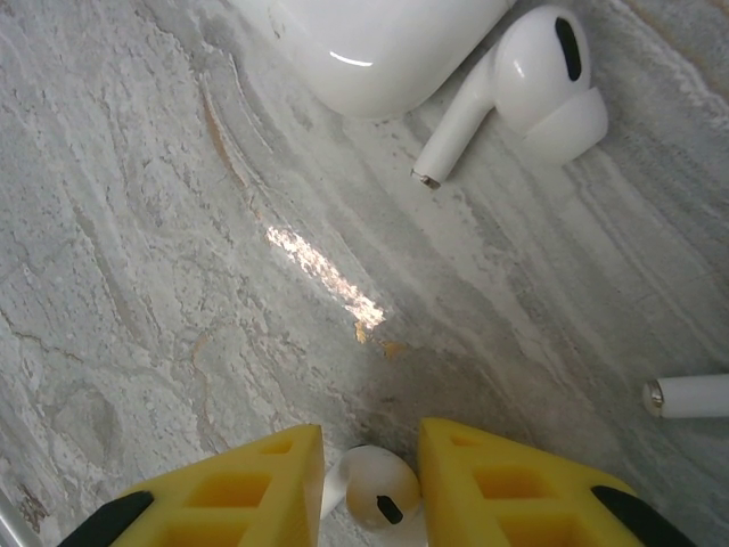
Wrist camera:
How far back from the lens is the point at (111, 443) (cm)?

14.2 cm

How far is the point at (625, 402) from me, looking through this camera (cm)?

7.7 cm

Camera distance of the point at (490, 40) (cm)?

7.6 cm

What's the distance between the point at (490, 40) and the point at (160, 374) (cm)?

11.7 cm

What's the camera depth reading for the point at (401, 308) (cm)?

9.2 cm

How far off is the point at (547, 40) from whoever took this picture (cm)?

6.1 cm

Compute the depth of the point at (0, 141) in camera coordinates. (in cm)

14.1 cm

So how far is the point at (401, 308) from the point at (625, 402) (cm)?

4.3 cm

